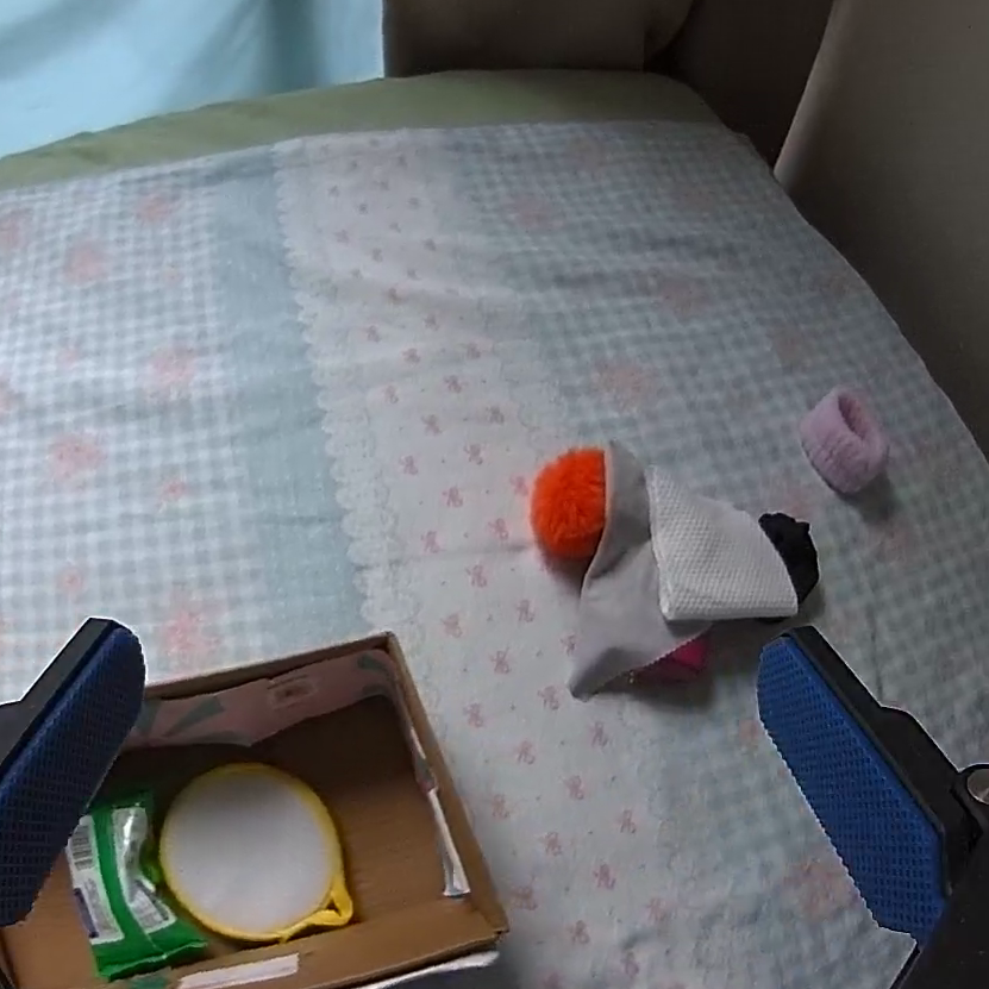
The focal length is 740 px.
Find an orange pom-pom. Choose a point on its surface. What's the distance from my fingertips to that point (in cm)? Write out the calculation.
Where the fingertips would meet: pixel (453, 612), depth ~ 13.1 cm
Orange pom-pom: pixel (569, 489), depth ~ 46.4 cm
Forward = object depth - fingertip depth = 46.4 - 13.1 = 33.3 cm
Right of the fingertips ~ 7.3 cm
Down from the fingertips ~ 0.9 cm
Distance = sqrt(forward**2 + right**2 + down**2) = sqrt(33.3**2 + 7.3**2 + 0.9**2) = 34.1 cm
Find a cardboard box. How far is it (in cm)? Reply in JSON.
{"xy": [331, 714], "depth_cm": 42.1}
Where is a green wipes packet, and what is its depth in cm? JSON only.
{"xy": [132, 924], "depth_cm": 30.8}
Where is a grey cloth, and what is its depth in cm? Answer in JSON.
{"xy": [621, 628], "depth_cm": 43.3}
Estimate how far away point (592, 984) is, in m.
0.333
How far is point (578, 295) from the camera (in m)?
0.621
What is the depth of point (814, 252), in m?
0.671
